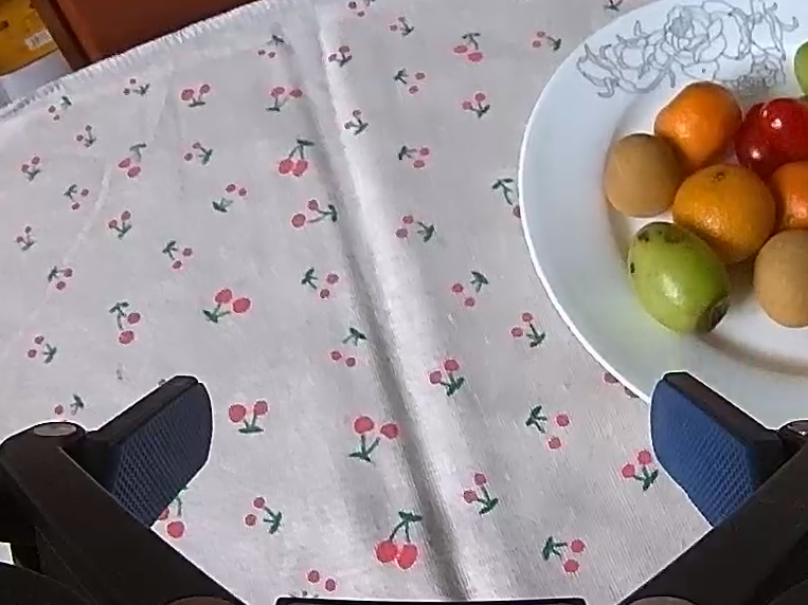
- I'd like the distance from the camera to the cherry-print cloth.
- 30.3 cm
- Jaw opening for the green fruit located at (676, 274)?
- 3.7 cm
- What's the distance from my viewpoint to the white plate?
- 30.8 cm
- How much distance separates the camera from the green fruit located at (676, 274)?
- 22.4 cm
